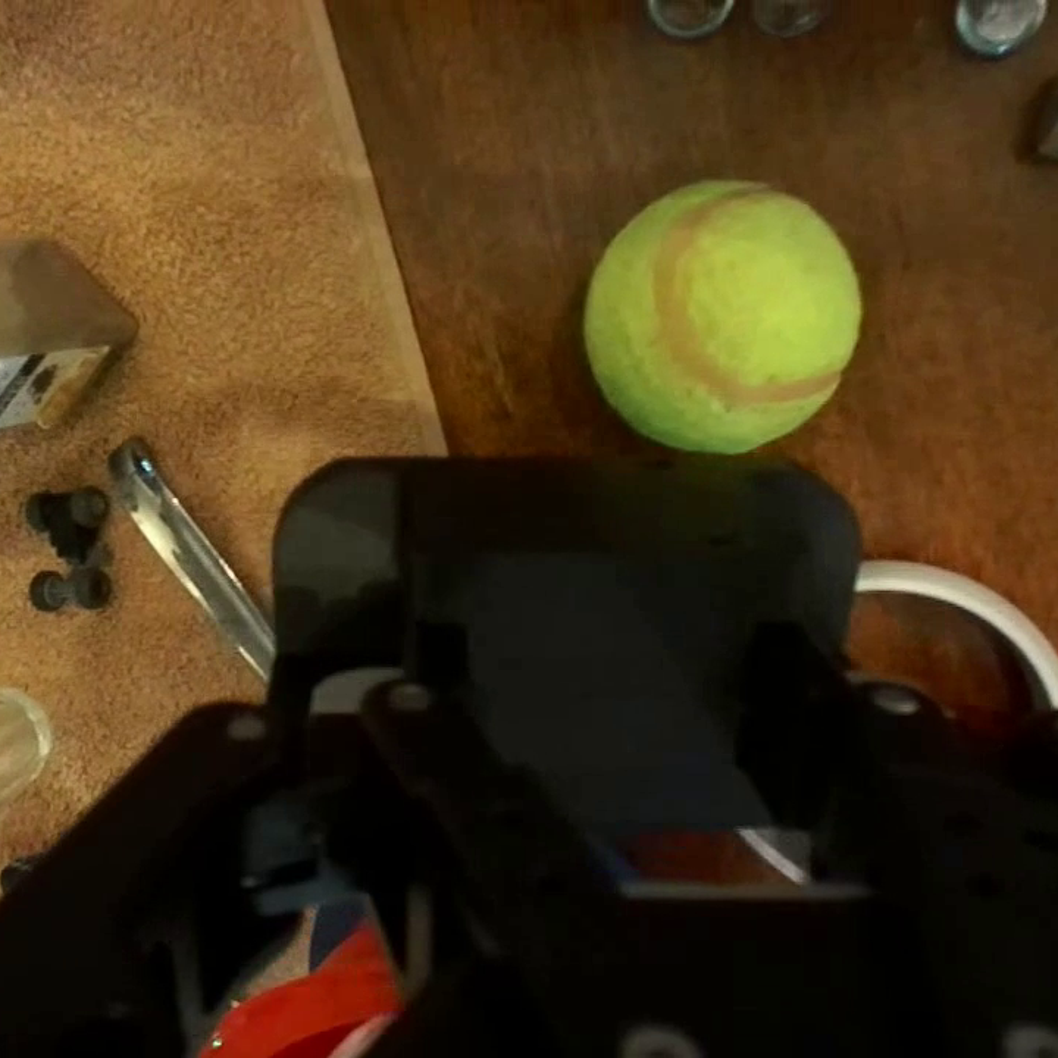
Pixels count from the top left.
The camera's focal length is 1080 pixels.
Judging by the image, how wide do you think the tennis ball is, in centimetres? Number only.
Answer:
6.2
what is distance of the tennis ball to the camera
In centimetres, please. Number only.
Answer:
23.8
